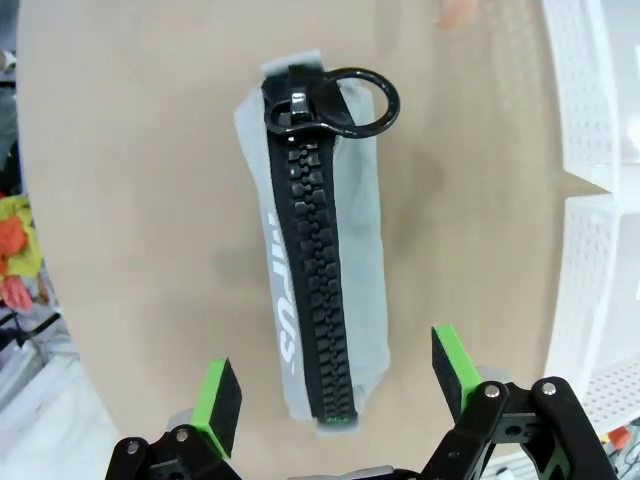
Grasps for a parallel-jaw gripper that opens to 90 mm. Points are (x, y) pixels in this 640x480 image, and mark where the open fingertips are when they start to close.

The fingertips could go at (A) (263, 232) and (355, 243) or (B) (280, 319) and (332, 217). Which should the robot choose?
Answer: A

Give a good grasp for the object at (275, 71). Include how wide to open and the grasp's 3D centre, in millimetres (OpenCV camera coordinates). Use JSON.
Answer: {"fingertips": [[248, 274], [363, 281]], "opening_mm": 60, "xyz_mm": [-8, 17, 187]}

